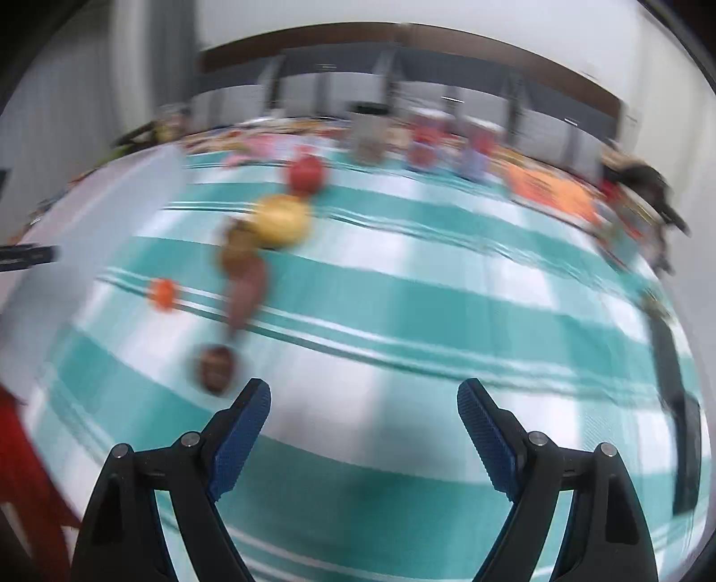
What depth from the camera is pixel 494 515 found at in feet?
0.414

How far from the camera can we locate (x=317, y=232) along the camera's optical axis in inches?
12.15

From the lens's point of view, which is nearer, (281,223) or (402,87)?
(281,223)

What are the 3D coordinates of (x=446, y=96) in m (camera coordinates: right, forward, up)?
(0.367, 0.890, 0.917)

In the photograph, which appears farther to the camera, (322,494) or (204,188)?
(204,188)

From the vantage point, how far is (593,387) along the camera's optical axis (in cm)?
18.3

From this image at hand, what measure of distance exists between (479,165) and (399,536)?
0.528 meters

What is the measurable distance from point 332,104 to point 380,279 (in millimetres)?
1191

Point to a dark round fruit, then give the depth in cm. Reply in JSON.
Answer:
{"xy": [217, 369], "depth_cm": 16.9}

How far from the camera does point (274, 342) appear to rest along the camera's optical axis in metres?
0.210

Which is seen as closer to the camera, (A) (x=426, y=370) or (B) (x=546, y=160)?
(A) (x=426, y=370)

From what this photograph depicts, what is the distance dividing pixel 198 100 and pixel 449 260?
66.43 inches

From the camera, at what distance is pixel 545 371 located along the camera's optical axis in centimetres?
19.7

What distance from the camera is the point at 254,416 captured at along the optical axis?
92 mm

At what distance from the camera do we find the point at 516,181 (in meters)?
0.416

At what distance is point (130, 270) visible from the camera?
0.265 meters

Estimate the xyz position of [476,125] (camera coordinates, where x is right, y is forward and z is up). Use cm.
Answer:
(19.6, 36.7, 31.3)

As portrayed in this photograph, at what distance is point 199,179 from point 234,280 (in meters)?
0.399
